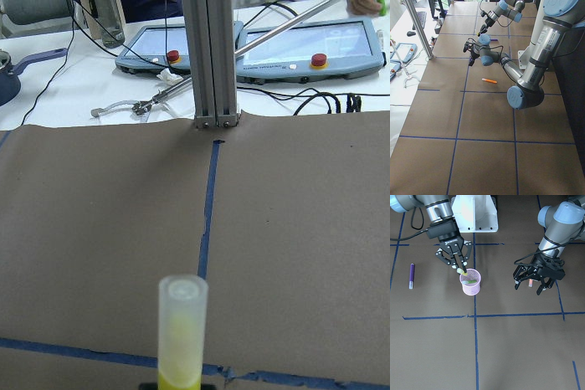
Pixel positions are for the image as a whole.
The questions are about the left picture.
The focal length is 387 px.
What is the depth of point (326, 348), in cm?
36.1
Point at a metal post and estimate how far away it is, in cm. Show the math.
Pixel: (209, 62)
Endpoints: (190, 65), (235, 62)
Size in the image = √((235 − 190)² + (65 − 62)²) = 45 px
True size ≈ 6.2 cm
Depth = focal length × true size / size in the image = 387 × 6.2 / 45 = 53.3 cm
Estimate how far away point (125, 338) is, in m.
0.408
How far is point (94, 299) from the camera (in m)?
0.449
